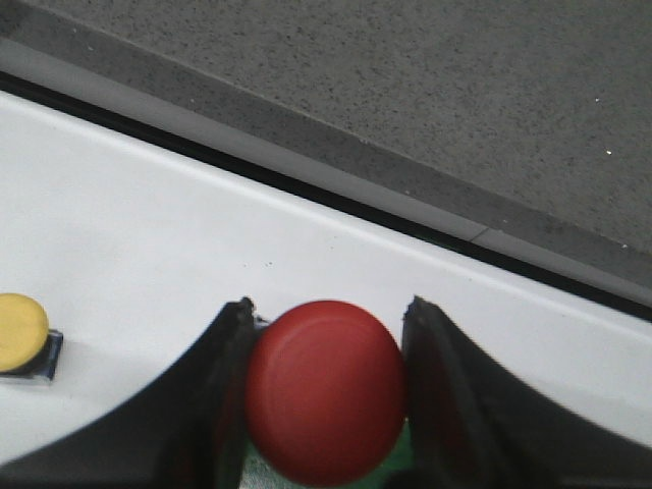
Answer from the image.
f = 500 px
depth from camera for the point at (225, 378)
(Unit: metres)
It's 0.091 metres away.
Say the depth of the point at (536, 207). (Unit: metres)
I'd say 0.362 metres.
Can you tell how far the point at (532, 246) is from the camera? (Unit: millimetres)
About 423 millimetres.
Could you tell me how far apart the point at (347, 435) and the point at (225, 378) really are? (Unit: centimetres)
Roughly 3.0 centimetres in a straight line.
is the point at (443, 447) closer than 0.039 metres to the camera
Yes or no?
no
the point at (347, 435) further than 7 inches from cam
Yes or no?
no
